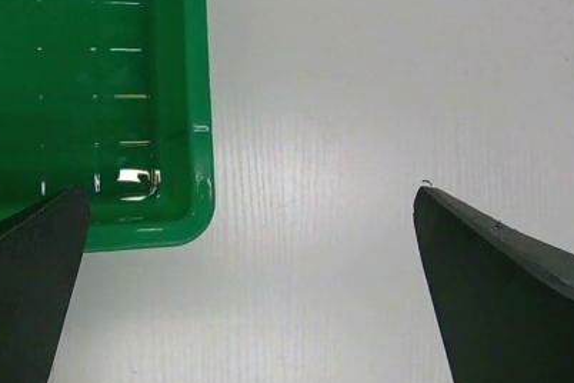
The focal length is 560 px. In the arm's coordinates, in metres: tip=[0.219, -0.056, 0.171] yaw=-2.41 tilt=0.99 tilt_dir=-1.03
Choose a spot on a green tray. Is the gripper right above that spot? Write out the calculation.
Green tray: at (2, 16)
Going straight down, the gripper lands at: (154, 193)
Gap right in the picture ≈ -0.079 m
Gap up in the picture ≈ 0.092 m
Picture right, in the arm's axes = (cos(yaw), sin(yaw)) = (cos(-2.41), sin(-2.41)) = (-0.744, -0.668)
Picture up, in the arm's axes = (-sin(yaw), cos(yaw)) = (0.668, -0.744)
Move = gap right * picture right + gap up * picture up = -0.079 * (-0.744, -0.668) + 0.092 * (0.668, -0.744) = (0.120, -0.016) m
Goal = tip + move = (0.219, -0.056) + (0.120, -0.016) = (0.339, -0.072) m
Length of the move = sqrt(0.120^2 + (-0.016)^2) = 0.121 m
Lined up (within 0.02 m)? 0.121 >= 0.02, so no
